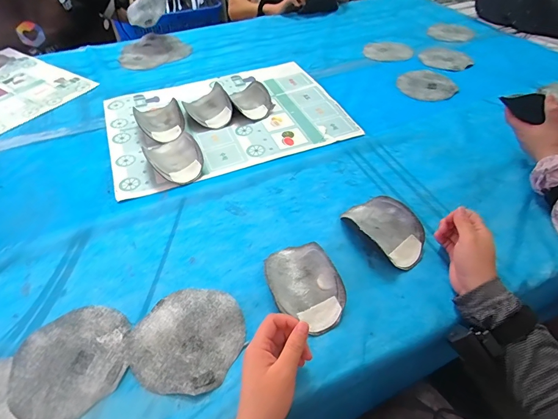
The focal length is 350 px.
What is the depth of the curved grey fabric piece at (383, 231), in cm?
57.1
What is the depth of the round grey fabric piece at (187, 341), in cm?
46.5
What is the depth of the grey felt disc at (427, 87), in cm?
93.8
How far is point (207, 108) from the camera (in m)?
0.790
